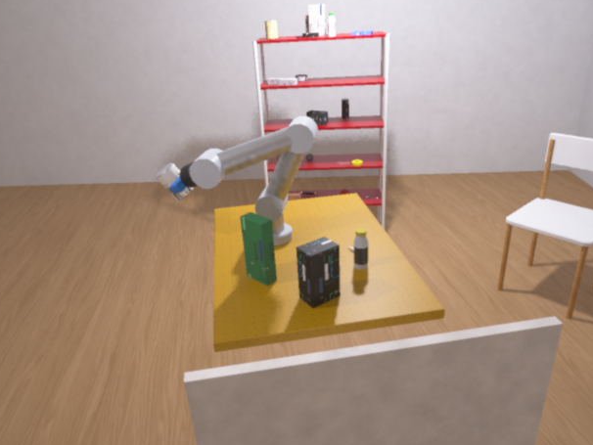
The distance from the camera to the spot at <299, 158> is 1.43 m.
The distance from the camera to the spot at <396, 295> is 1.24 m.
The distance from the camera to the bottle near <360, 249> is 1.35 m.
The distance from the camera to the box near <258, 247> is 1.28 m.
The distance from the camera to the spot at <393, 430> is 0.79 m.
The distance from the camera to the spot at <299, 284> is 1.23 m.
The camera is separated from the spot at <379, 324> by 1.16 m.
